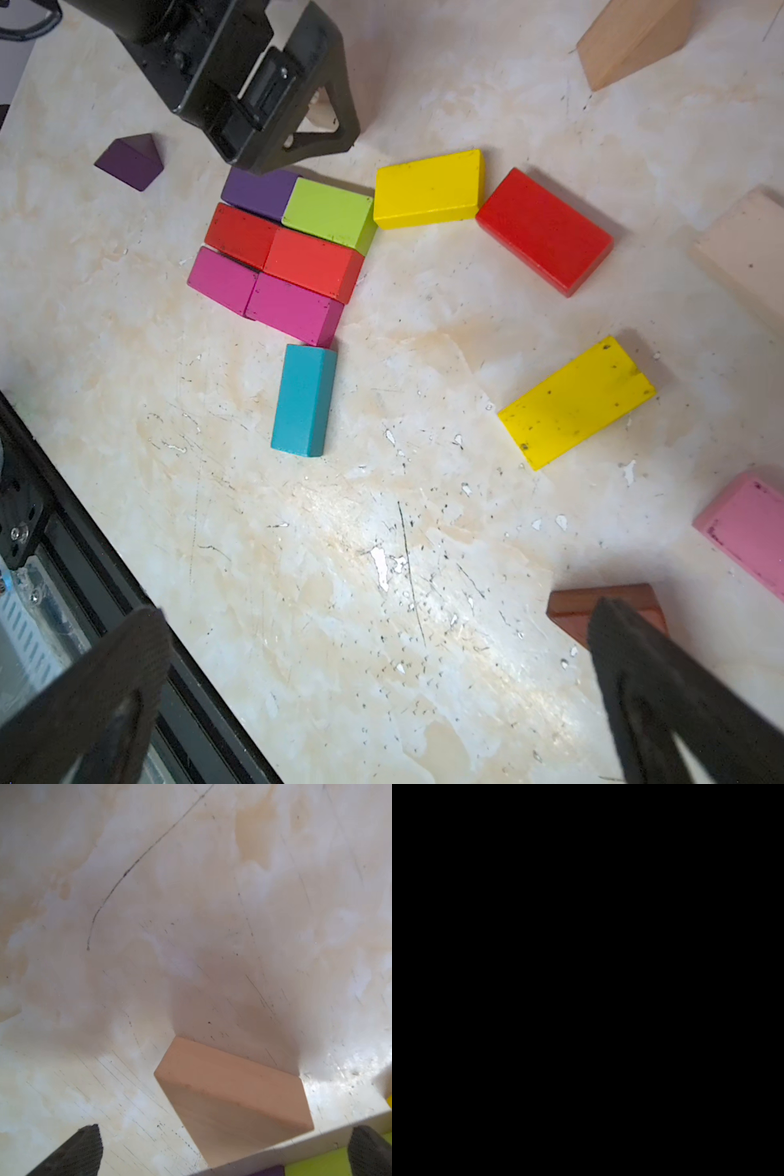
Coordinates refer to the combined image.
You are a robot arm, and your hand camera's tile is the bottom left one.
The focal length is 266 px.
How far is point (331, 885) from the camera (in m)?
0.097
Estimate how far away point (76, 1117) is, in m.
0.136
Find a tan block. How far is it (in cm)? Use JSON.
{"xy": [233, 1098], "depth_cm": 9.3}
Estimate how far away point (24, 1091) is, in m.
0.135
